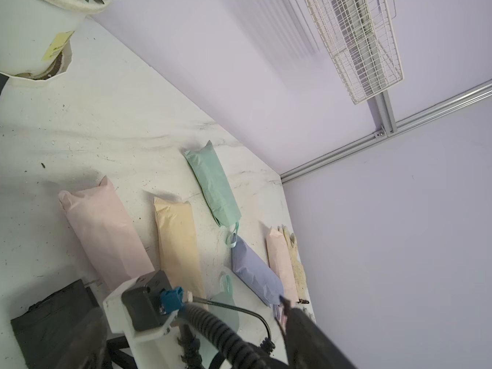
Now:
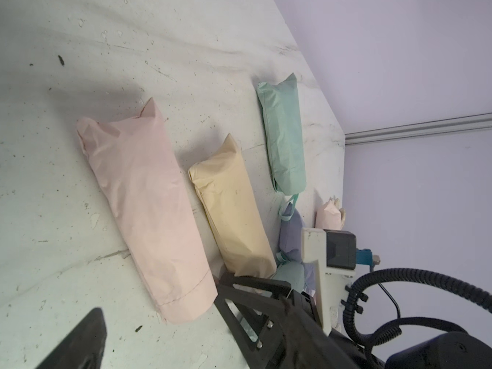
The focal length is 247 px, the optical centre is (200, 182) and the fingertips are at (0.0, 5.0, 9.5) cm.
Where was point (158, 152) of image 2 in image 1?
[111, 204]
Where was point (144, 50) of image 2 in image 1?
[95, 149]
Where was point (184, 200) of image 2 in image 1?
[133, 234]
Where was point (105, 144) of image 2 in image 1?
[75, 203]
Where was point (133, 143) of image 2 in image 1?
[94, 200]
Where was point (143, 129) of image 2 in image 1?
[99, 192]
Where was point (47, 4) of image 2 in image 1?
[32, 137]
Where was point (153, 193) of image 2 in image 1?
[109, 229]
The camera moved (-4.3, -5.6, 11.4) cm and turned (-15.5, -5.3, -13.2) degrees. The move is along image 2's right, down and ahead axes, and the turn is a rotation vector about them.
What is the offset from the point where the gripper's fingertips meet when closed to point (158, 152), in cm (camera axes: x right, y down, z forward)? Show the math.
Same point in image 1: (111, 204)
Lens distortion: small, but non-square pixels can throw off triangulation
Depth by eye ≈ 18.9 cm
Right of the camera ≈ -3.2 cm
Down from the camera ≈ -2.1 cm
Offset = (right, down, depth) - fingertips = (-3.2, -2.1, 18.9) - (0.0, 5.0, 9.5) = (-3.2, -7.1, 9.4) cm
Is that point where the fingertips would close? no
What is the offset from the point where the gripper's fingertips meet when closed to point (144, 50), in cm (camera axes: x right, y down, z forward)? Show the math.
Same point in image 1: (95, 149)
Lens distortion: small
Without the rotation = (95, 149) rotated by (15.5, 5.3, 13.2) degrees = (132, 57)
Parallax in x = 132 - 144 = -12 px
Pixels from centre = 132 - 200 = -68 px
Depth = (focal length × move right - pixels from centre × move ahead) / parallax = (247 × (-4.3) - (-68) × 11.4) / (-12) = (-1062.1 - (-775.2)) / (-12) = -286.9 / (-12) = 23.9 cm
Right of the camera ≈ -5.4 cm
Down from the camera ≈ -11.9 cm
Offset = (right, down, depth) - fingertips = (-5.4, -11.9, 23.9) - (0.0, 5.0, 9.5) = (-5.4, -16.9, 14.4) cm
Is that point where the fingertips would close? no
